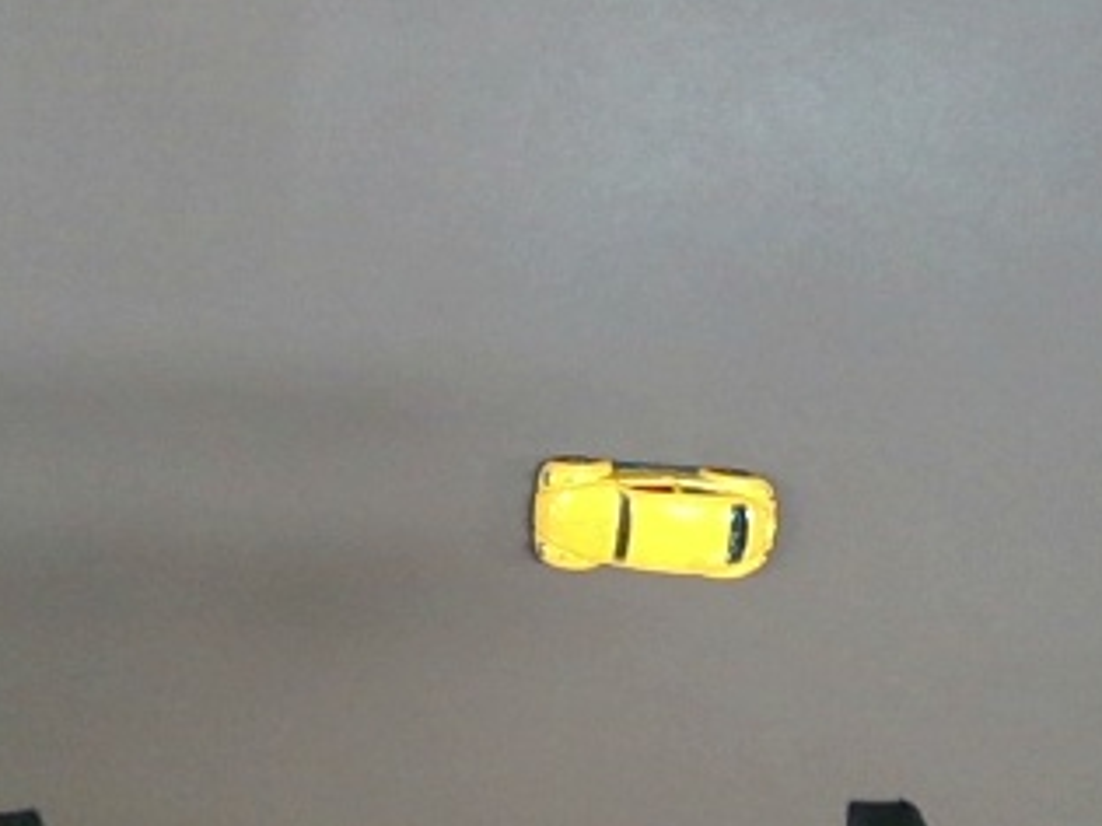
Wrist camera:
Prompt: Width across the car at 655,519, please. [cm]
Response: 4.3

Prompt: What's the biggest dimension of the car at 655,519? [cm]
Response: 10.8

